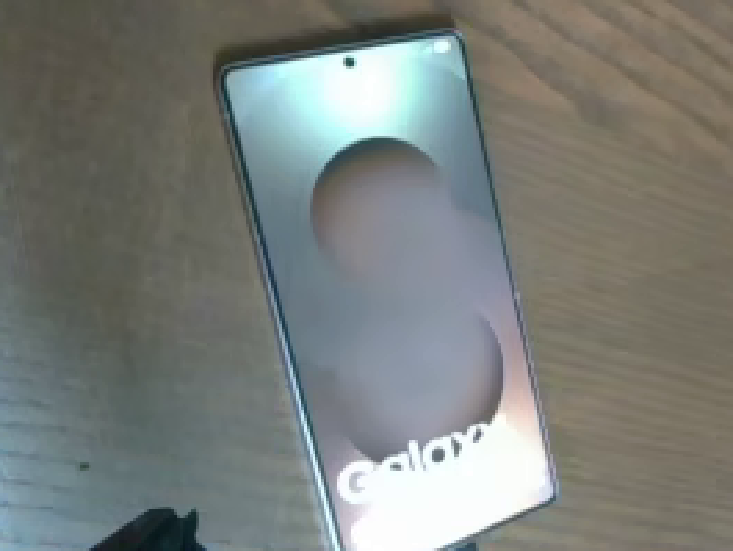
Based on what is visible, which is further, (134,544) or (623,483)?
(623,483)

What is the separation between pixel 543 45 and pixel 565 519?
0.551ft

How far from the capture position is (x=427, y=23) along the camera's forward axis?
289 millimetres

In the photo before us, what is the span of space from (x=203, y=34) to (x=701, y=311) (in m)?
0.204

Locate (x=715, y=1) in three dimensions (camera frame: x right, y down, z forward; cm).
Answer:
(13.5, -10.7, 32.8)

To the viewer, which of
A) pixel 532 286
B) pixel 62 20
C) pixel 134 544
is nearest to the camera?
pixel 134 544

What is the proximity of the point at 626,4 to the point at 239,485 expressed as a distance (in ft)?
0.688

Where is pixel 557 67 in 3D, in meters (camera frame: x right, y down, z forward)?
(0.067, -0.073, 0.306)

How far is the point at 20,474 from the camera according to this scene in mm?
260

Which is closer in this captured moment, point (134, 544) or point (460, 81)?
point (134, 544)

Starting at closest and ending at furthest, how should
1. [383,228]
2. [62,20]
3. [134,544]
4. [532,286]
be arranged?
[134,544] → [62,20] → [383,228] → [532,286]

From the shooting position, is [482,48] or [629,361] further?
[629,361]

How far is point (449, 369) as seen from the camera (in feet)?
0.948

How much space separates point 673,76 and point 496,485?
164mm

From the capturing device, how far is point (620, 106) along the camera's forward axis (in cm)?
31.6

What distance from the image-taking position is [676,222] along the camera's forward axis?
327mm

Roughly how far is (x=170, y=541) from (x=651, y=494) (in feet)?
0.895

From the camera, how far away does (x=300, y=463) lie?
284 millimetres

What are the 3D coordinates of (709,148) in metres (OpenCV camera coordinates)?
(0.133, -0.049, 0.331)

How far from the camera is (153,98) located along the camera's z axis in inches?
10.41

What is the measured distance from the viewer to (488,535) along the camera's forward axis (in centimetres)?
30.8

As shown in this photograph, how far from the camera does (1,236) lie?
25.5 cm

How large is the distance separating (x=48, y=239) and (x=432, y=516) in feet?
0.456
